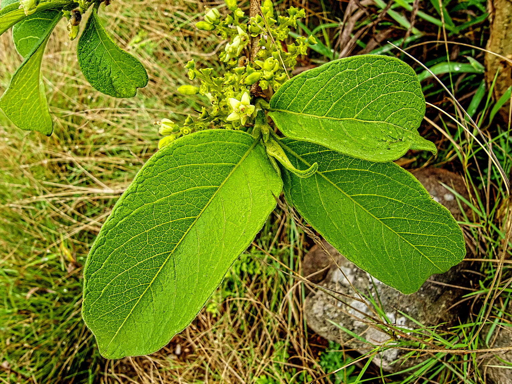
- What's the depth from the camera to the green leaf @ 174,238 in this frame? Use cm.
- 19.9 cm
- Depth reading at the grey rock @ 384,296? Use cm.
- 33.1 cm
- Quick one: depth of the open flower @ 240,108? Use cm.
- 20.7 cm
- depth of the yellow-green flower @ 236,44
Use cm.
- 22.0 cm
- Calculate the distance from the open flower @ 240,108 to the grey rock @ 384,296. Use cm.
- 17.0 cm
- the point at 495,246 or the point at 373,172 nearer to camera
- the point at 373,172
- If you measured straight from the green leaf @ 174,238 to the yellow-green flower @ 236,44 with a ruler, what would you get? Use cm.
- 7.6 cm
